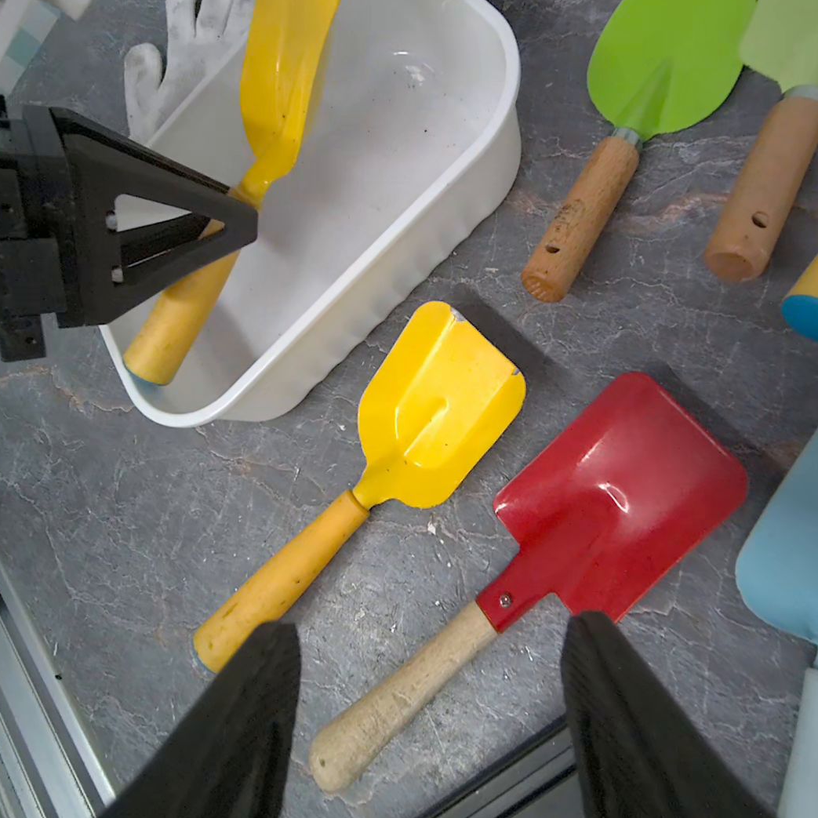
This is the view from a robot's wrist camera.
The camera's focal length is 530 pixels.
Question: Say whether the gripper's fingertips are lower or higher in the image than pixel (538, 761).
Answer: The gripper's fingertips are higher in the image.

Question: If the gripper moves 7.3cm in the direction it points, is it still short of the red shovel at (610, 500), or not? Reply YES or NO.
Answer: YES

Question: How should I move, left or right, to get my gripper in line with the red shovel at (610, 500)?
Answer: To grasp the red shovel at (610, 500), the jaws have to slide right.

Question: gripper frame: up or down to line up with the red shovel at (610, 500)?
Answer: In gripper coordinates, the vertical direction toward the red shovel at (610, 500) is down.

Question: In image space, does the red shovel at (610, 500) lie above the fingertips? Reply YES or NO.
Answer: YES.

